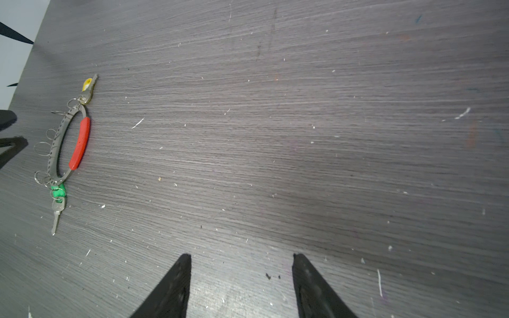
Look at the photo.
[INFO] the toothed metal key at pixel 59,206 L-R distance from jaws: left: 11.1 inches
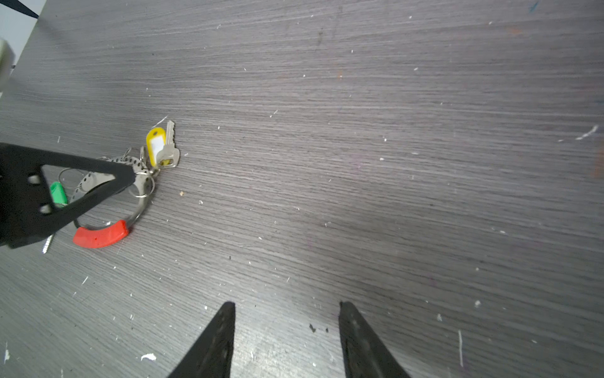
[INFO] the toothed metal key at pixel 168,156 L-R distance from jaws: left: 4.8 inches
